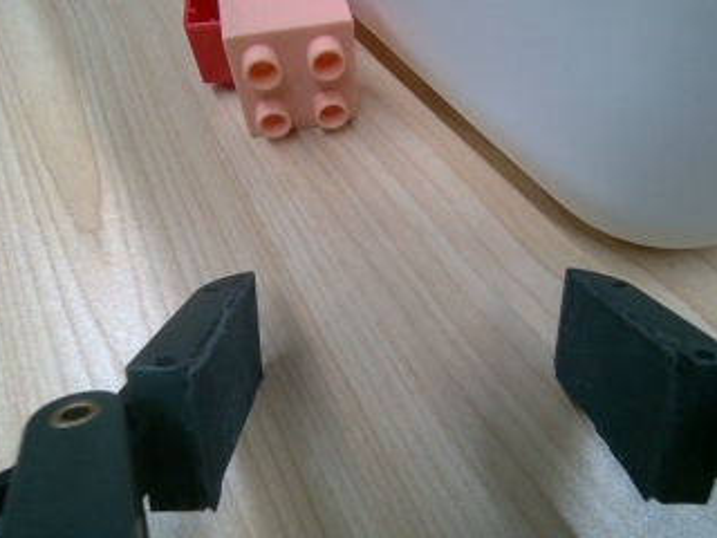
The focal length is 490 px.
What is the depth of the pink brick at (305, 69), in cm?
12.2
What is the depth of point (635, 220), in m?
0.104
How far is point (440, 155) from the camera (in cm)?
13.8
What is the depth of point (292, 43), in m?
0.120
